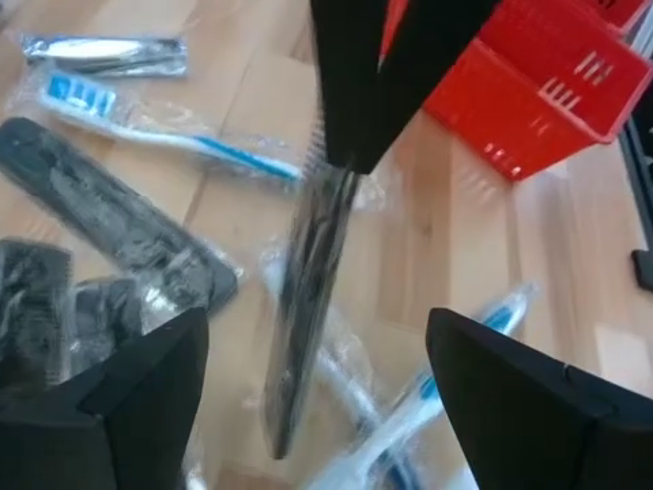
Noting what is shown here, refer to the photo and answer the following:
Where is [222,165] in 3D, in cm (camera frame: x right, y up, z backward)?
(-5.2, 3.9, -21.5)

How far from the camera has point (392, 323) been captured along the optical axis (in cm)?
20.6

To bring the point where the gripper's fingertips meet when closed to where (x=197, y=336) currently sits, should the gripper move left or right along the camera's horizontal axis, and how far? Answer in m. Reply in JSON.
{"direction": "left", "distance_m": 0.027}

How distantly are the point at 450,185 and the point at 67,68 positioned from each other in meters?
0.22

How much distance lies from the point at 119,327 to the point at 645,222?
33.1 cm

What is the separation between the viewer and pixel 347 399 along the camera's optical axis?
179 millimetres

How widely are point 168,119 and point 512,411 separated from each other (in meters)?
0.20

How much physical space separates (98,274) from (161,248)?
27mm

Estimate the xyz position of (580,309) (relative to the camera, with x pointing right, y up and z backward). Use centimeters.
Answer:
(13.7, -3.5, -25.1)

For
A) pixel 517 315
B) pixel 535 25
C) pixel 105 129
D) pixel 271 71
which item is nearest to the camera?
pixel 105 129

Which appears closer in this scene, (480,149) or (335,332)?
(335,332)

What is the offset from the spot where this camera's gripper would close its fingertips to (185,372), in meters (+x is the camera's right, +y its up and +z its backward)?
(-0.027, -0.004, 0.027)

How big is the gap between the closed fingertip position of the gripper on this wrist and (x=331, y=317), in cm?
8.7

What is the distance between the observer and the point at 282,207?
0.22 m

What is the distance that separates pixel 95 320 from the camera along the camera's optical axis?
0.522ft

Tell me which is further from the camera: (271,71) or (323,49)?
(271,71)

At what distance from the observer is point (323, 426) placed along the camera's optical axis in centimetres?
17.1

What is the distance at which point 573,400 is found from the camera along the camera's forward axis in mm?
66

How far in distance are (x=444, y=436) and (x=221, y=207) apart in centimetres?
13.9

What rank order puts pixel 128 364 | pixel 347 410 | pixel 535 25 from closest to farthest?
pixel 128 364, pixel 347 410, pixel 535 25

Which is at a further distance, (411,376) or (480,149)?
(480,149)

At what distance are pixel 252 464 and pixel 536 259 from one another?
191 mm

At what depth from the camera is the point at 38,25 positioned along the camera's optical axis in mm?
219

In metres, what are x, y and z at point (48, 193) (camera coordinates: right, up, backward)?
(-0.118, 0.022, -0.177)

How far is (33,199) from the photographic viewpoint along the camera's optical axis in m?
0.17

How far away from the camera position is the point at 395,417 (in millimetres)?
173

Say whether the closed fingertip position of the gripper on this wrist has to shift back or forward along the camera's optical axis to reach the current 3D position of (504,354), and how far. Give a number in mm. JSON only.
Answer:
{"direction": "back", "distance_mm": 28}
